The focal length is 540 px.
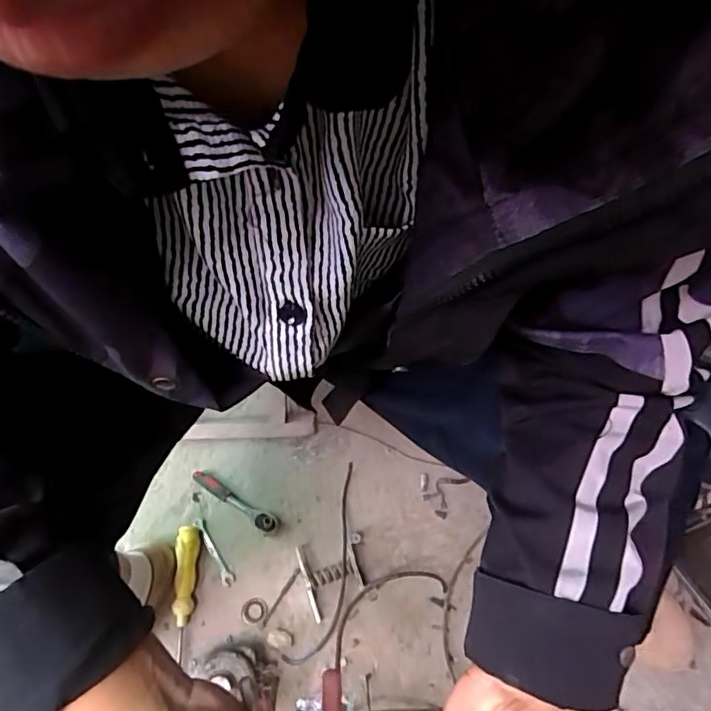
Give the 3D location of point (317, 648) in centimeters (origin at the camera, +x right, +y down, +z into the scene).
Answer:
(-5.0, 37.8, 69.2)

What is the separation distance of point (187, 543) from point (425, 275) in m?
0.635

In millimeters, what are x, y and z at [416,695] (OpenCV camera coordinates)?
(77, 426, 672)

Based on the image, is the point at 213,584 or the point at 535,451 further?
the point at 213,584

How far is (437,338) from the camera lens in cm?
26.2

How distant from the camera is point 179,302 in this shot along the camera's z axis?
26.6cm

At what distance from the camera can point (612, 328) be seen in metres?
0.288

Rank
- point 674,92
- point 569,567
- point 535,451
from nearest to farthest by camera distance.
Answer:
point 674,92 → point 569,567 → point 535,451

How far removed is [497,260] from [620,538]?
17.1 centimetres

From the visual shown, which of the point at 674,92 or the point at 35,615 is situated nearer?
the point at 674,92

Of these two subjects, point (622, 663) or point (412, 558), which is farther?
point (412, 558)

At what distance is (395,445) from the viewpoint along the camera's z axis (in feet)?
2.698

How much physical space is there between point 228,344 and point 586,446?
204 mm

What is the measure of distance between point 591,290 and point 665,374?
0.203 feet

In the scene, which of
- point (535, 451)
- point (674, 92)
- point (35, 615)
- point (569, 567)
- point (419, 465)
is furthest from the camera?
point (419, 465)

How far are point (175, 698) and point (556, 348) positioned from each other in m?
0.278

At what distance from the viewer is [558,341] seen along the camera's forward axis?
0.995 feet

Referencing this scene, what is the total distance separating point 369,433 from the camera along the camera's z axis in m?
0.832

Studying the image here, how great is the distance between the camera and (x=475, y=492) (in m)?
0.786

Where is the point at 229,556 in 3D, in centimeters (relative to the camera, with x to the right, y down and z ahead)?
(-17.7, 28.0, 74.9)

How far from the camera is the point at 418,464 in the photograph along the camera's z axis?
80.9cm

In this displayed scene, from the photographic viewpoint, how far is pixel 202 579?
0.726 m

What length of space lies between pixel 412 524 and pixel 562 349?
20.89 inches
